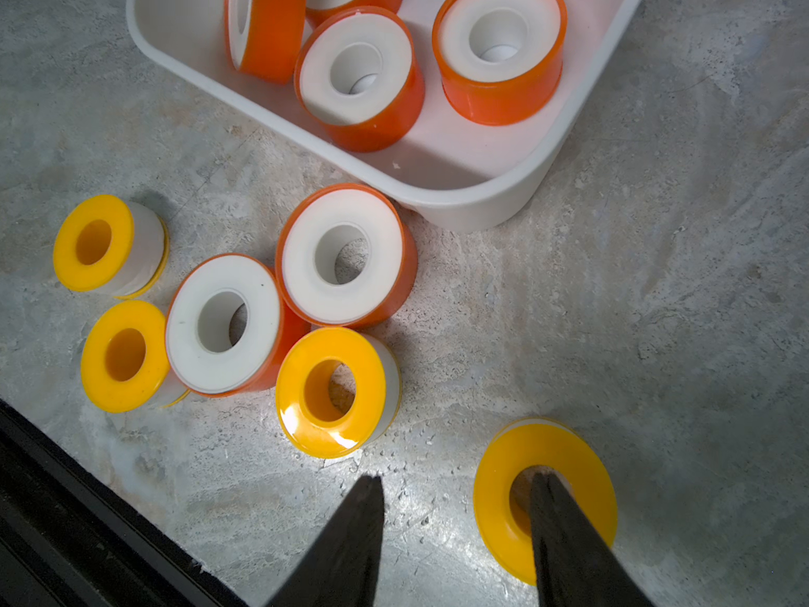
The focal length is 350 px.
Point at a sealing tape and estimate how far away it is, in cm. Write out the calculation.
Pixel: (500, 26)
Edge pixels: (434, 53), (562, 53)
Span in the image = 562 - 434 = 128 px
Actual span: about 6.5 cm
Distance from the camera = focal length * actual span / span in the image = 350 * 6.5 / 128 = 17.8 cm
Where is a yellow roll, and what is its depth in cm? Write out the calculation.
Pixel: (126, 373)
Edge pixels: (110, 308), (141, 406)
Span in the image = sqrt((141 - 110)^2 + (406 - 308)^2) = 103 px
Actual span: about 5.8 cm
Distance from the camera = focal length * actual span / span in the image = 350 * 5.8 / 103 = 19.7 cm
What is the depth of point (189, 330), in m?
0.187
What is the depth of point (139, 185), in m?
0.245
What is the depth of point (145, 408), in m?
0.213
